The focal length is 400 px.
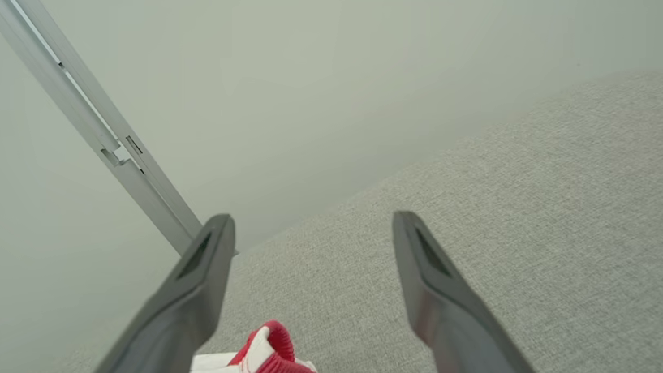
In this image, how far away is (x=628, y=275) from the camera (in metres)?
0.216

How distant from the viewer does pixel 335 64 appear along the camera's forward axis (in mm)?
656

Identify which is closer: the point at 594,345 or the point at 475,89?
the point at 594,345

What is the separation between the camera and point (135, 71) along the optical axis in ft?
1.986

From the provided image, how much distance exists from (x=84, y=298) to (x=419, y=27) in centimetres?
79.1

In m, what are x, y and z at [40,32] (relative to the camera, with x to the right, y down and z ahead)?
(-0.437, -0.232, 0.561)

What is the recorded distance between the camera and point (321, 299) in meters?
0.296

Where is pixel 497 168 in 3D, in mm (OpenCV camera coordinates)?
(140, -15, 350)

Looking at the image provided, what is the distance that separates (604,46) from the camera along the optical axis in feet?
2.379

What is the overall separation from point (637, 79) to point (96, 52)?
0.684m

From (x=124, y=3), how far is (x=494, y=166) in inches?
21.86

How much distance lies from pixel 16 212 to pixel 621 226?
833mm

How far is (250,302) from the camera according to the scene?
33.3 centimetres

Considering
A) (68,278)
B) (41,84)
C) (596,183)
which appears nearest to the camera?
(596,183)

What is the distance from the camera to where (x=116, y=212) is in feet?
2.252

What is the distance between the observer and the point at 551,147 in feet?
1.129

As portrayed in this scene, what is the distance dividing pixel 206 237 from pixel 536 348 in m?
0.183

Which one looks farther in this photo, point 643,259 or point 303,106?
point 303,106

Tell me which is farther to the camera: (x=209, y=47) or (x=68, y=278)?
(x=68, y=278)

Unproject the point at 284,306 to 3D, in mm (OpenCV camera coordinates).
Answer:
(-37, 93, 308)

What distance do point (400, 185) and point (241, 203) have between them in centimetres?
39.6

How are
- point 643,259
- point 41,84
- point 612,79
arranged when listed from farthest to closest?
point 41,84 > point 612,79 > point 643,259

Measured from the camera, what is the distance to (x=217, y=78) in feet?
2.070
